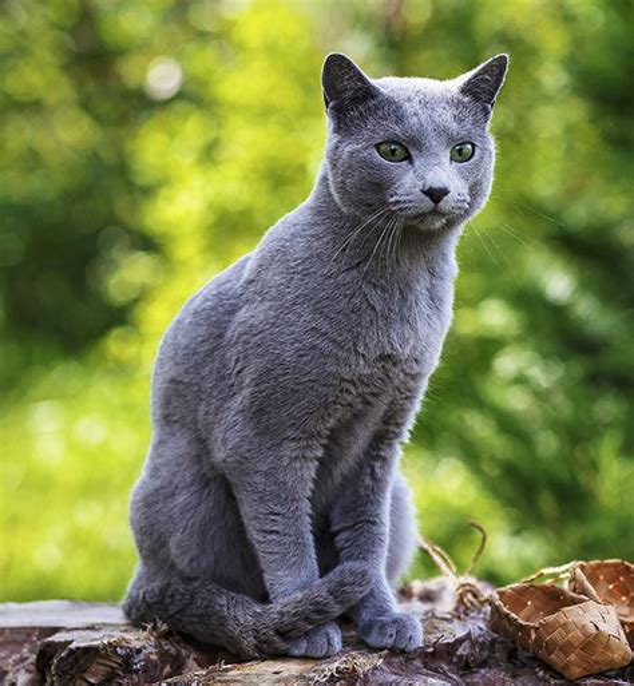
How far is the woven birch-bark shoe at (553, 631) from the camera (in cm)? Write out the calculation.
Opposite edges: (490, 599), (633, 657)
Actual size across the view ≈ 9.6 cm
Size in the image = √((633 − 490)² + (657 − 599)²) = 154 px
Focal length ≈ 2630 px
Distance from the camera = focal length × actual size / size in the image = 2630 × 9.6 / 154 = 163.9 cm
